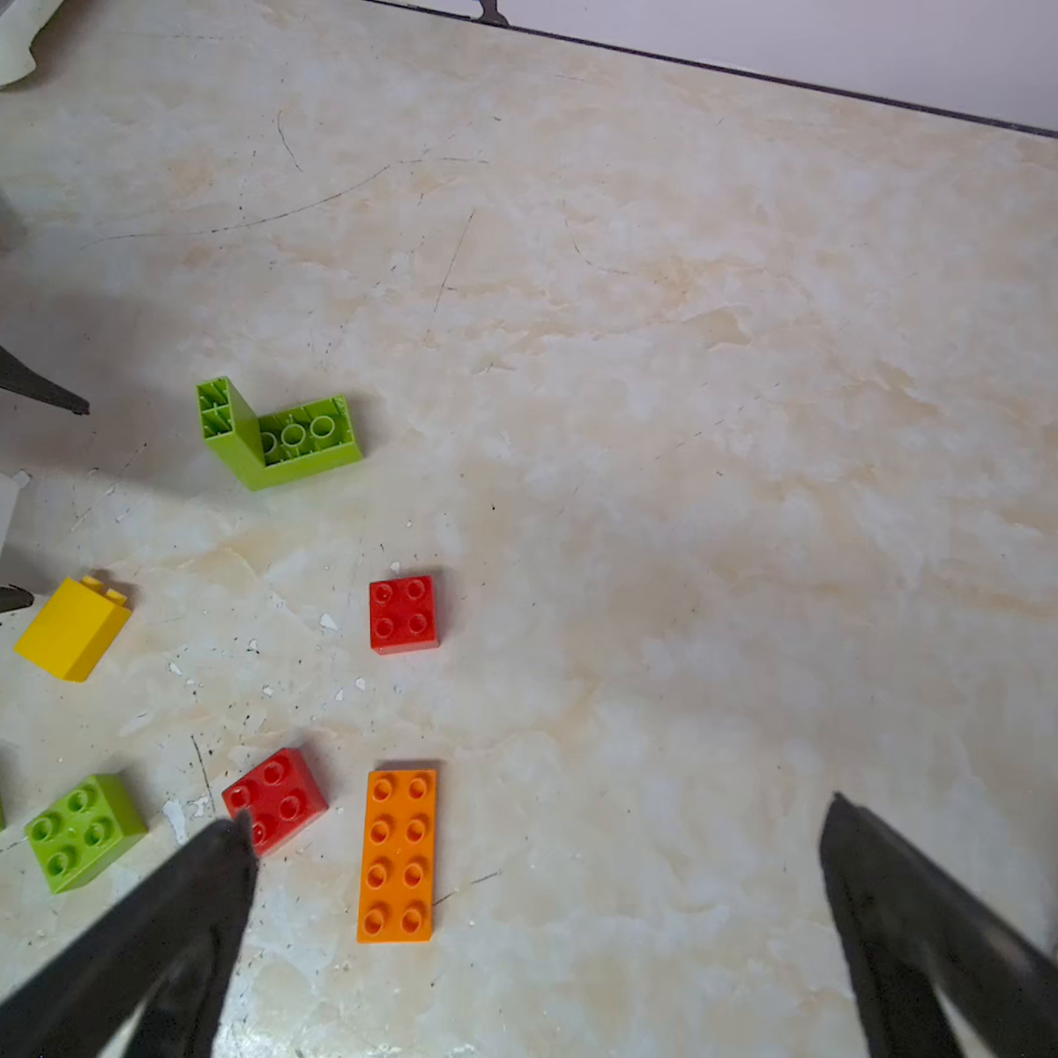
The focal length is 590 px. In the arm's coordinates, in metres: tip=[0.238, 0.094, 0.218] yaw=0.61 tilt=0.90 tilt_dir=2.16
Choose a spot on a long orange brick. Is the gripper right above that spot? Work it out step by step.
Long orange brick: at (399, 852)
Where the gripper would land: (529, 818)
Gap right in the picture ≈ -0.059 m
Gap up in the picture ≈ -0.013 m
Picture right, in the arm's axes = (cos(yaw), sin(yaw)) = (cos(0.61), sin(0.61)) = (0.820, 0.573)
Picture up, in the arm's axes = (-sin(yaw), cos(yaw)) = (-0.573, 0.820)
Move = gap right × picture right + gap up × picture up = -0.059 × (0.820, 0.573) + (-0.013) × (-0.573, 0.820) = (-0.041, -0.044) m
Target = tip + move = (0.238, 0.094) + (-0.041, -0.044) = (0.197, 0.050) m
Distance to move = √((-0.041)² + (-0.044)²) = 0.060 m
Lined up (within 0.02 m)? 0.060 ≥ 0.02, so no
